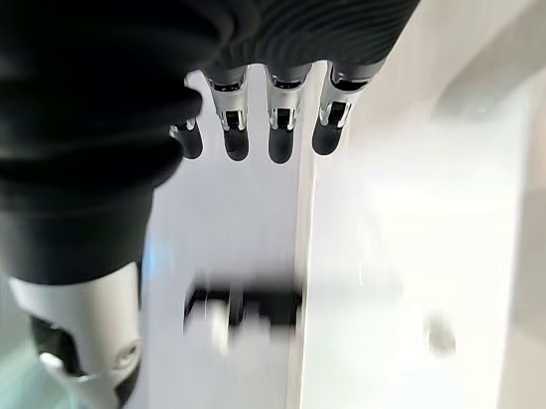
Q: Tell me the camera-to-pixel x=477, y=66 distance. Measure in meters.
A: 0.229 meters
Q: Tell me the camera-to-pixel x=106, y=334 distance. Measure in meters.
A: 0.067 meters
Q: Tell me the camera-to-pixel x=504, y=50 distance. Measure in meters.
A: 0.208 meters
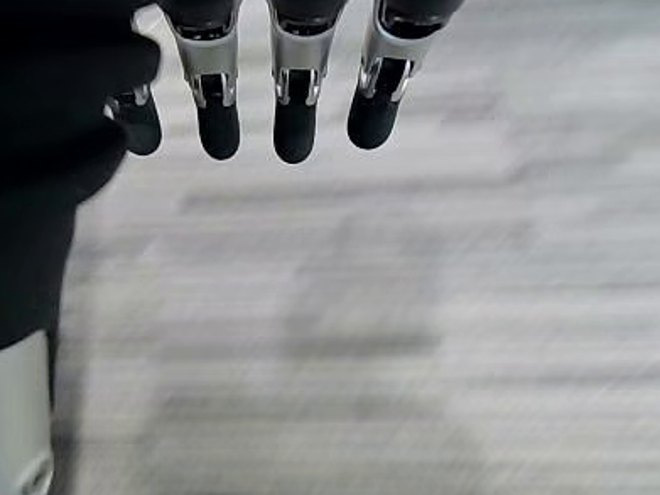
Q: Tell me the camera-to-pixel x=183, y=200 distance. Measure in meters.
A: 0.707 meters
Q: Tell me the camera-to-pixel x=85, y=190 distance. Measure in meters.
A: 0.075 meters
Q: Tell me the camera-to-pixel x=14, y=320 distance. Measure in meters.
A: 0.068 meters
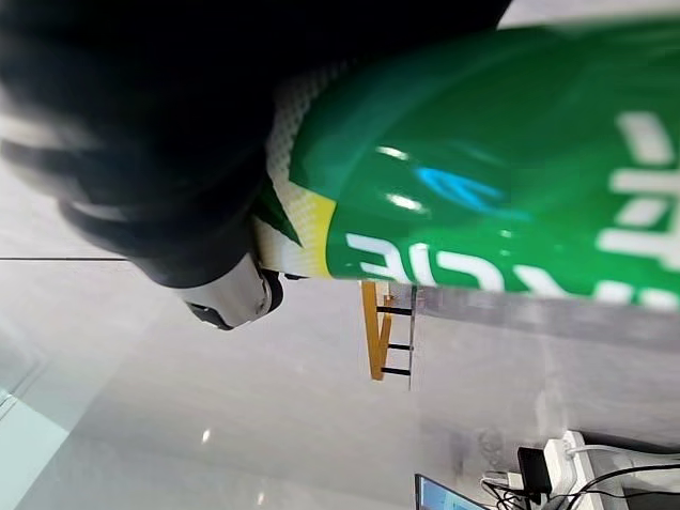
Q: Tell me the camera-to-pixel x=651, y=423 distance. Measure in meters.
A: 0.553 meters
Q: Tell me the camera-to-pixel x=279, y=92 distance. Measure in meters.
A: 0.078 meters
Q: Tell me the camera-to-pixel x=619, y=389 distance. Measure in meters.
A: 0.528 meters
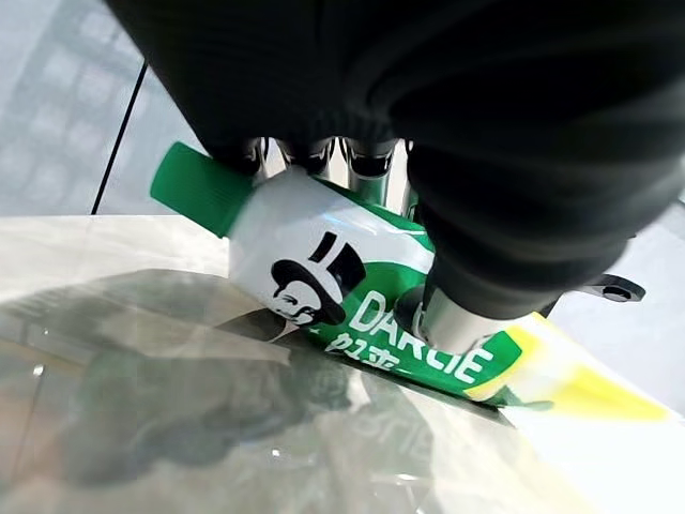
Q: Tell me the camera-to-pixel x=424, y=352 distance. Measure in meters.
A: 0.141 meters
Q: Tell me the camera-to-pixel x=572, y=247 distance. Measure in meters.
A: 0.059 meters
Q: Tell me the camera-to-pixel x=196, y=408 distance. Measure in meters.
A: 0.098 meters
